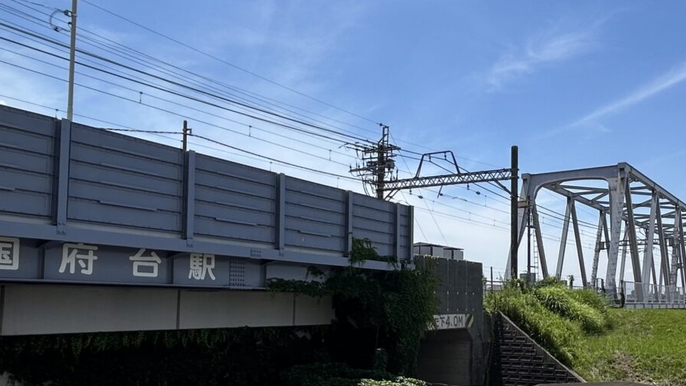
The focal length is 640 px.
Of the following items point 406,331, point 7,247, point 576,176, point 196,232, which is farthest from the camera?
point 576,176

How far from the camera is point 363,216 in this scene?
1628 centimetres

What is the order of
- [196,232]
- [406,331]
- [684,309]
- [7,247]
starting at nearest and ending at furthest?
[7,247] → [196,232] → [406,331] → [684,309]

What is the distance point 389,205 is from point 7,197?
30.7 ft

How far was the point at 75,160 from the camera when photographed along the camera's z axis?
1041 centimetres

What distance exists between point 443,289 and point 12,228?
40.4ft

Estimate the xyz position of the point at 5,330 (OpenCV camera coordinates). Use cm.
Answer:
(-497, 218, 1077)

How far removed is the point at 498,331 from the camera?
70.3ft

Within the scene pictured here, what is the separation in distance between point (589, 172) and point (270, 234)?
34.1 m

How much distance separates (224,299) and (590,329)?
51.7ft

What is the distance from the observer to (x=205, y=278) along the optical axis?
12625 mm

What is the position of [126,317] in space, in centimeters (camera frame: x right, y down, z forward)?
(-376, 233, 1241)

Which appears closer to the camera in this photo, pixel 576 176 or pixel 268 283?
pixel 268 283

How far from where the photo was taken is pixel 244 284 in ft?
44.5

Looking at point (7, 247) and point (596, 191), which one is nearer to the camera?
point (7, 247)

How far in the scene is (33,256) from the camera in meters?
10.3

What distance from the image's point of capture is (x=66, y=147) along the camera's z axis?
1021 centimetres

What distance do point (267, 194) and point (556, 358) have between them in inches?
475

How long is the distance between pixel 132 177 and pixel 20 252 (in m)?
1.94

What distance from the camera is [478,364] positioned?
20273 millimetres

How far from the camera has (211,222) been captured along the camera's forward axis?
12.4m

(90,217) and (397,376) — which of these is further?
(397,376)

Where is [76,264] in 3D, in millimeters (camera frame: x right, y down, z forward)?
(-3889, 1169, 10678)
